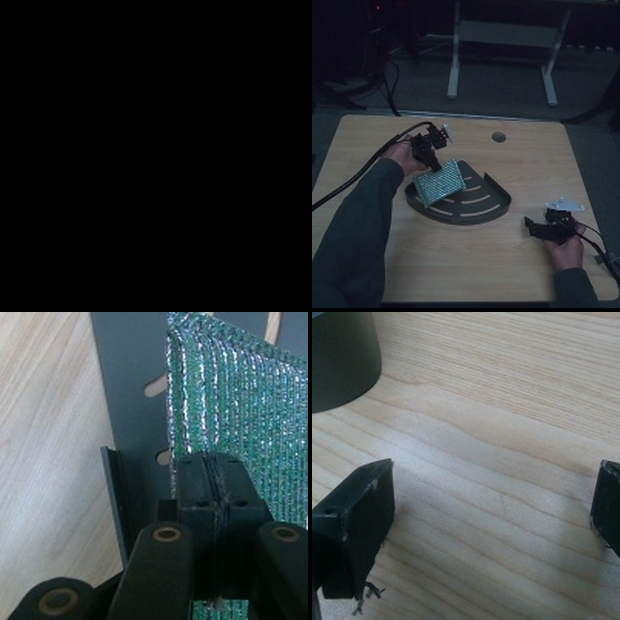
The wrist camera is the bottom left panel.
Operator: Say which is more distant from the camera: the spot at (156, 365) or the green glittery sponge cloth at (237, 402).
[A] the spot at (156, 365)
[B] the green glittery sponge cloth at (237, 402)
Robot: A
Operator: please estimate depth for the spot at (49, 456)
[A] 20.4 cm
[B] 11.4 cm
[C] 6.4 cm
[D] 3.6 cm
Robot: A
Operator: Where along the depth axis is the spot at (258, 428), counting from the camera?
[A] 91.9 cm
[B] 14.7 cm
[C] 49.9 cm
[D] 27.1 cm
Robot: B
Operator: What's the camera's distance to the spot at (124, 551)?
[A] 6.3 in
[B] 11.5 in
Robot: A
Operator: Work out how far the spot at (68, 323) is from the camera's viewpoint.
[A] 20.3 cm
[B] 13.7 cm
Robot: A
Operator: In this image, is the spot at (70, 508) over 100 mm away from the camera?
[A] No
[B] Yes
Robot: B
